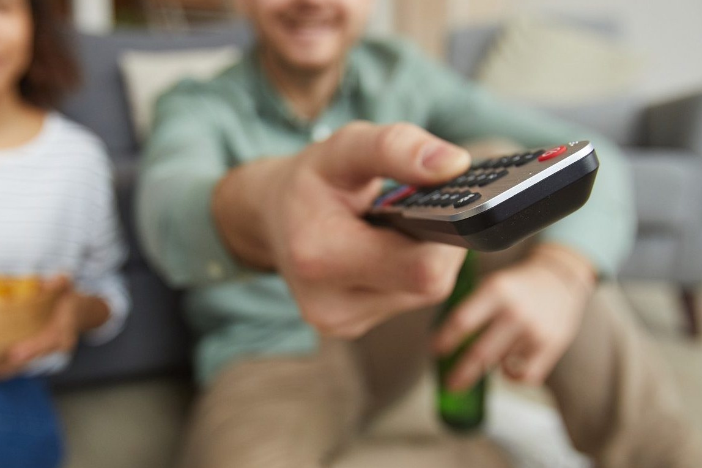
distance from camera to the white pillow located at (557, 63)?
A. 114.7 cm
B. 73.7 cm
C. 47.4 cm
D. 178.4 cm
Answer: D.
